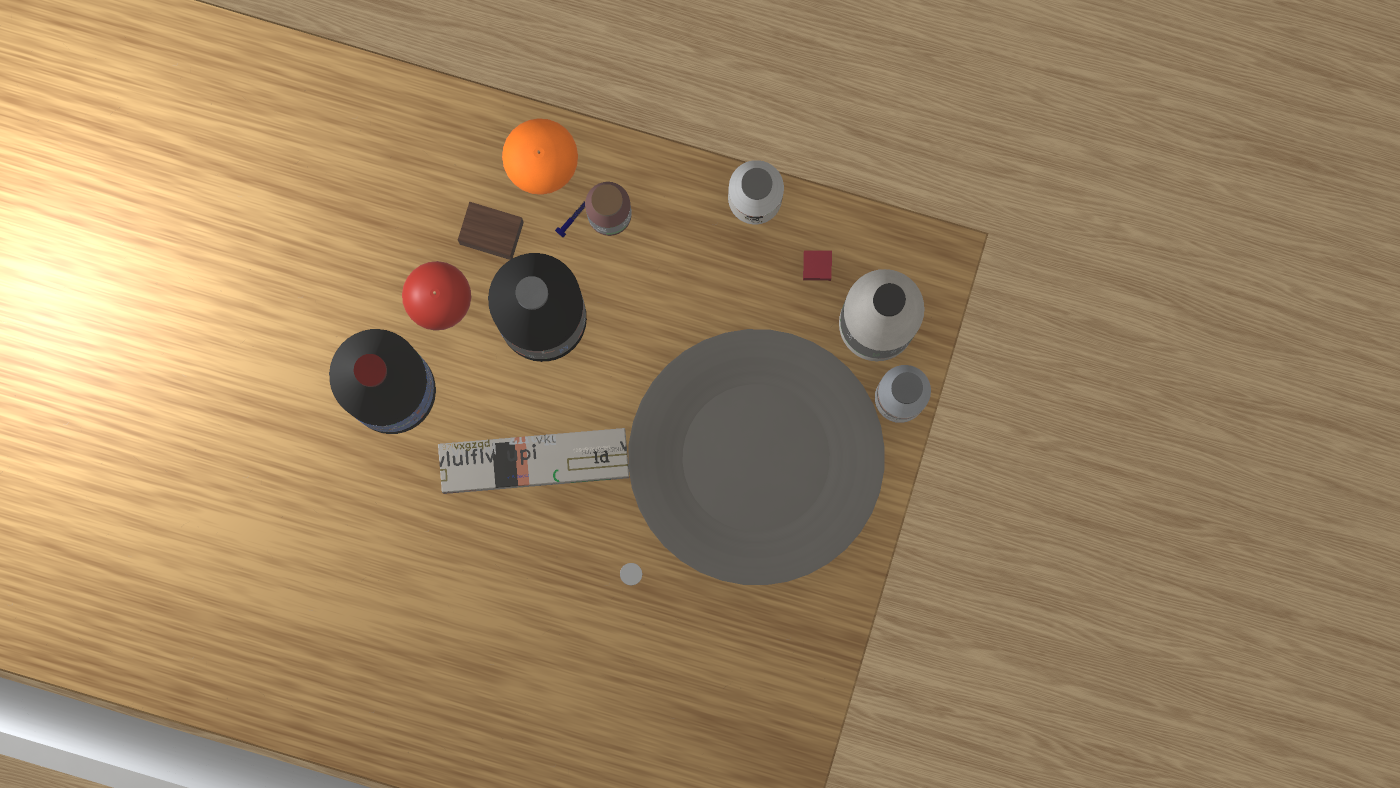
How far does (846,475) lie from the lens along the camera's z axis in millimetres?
4586

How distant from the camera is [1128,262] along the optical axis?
5.480 metres

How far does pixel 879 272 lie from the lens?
14.479 ft

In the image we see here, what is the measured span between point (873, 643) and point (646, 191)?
101.0cm

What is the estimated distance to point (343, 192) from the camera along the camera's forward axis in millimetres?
4612

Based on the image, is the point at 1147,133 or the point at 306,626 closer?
the point at 306,626

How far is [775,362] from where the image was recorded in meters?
4.591

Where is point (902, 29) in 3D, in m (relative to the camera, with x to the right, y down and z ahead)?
(0.241, -0.434, 5.496)

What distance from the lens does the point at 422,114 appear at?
4.617m

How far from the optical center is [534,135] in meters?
4.549

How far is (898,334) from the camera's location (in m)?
4.397

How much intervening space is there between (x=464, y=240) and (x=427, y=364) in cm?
13.1

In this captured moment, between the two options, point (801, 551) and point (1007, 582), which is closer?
point (801, 551)

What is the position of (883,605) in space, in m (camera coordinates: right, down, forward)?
(0.217, 0.250, 5.455)

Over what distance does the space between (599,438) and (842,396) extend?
0.806 feet

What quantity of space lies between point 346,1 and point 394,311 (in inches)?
38.54
